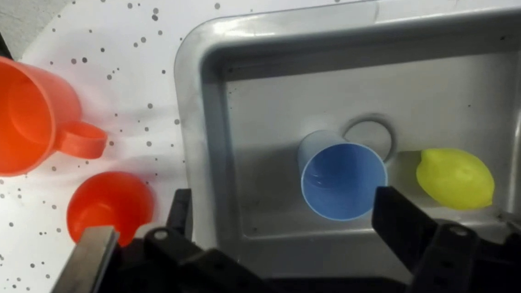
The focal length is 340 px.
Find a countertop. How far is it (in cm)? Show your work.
Pixel: (131, 87)
Endpoints: (37, 38), (185, 169)
Apparent span = sqrt((185 - 37)^2 + (169 - 38)^2) = 198 px
Real span ≈ 11.3 cm
Depth = focal length * real span / apparent span = 340 * 11.3 / 198 = 19.4 cm
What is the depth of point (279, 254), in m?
0.251
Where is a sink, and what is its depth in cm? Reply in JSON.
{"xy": [191, 130], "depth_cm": 19.5}
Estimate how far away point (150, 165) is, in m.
0.206
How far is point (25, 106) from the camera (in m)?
0.198
